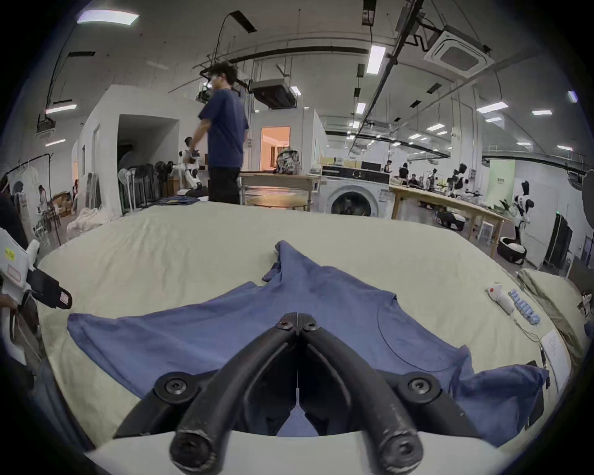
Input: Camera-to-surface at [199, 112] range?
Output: Approx. 4.09 m
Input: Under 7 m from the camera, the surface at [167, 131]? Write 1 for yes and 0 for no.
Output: 1
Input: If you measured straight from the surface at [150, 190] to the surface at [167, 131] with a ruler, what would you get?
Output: Approx. 1.84 m
